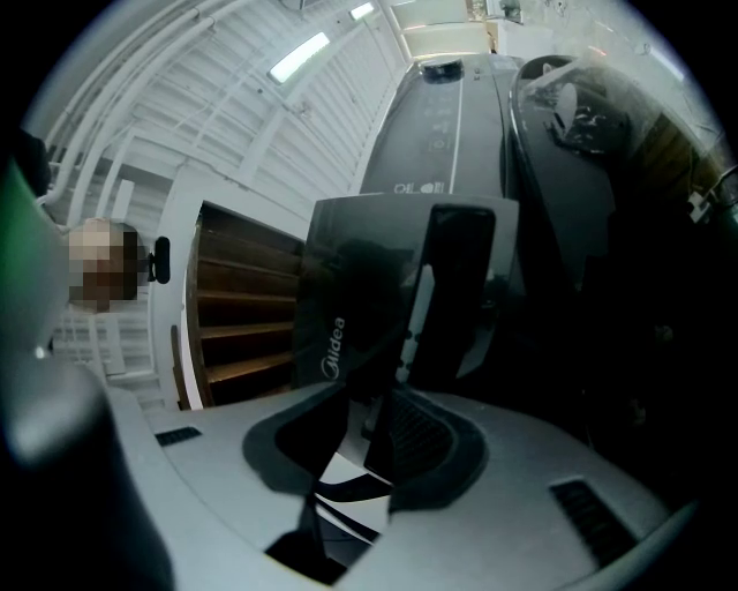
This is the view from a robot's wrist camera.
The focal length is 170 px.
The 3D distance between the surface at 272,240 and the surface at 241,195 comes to 61.9 cm.
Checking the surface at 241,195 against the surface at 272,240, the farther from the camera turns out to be the surface at 272,240.
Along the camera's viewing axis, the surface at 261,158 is 119.2 cm out.
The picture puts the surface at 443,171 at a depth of 12.2 cm.
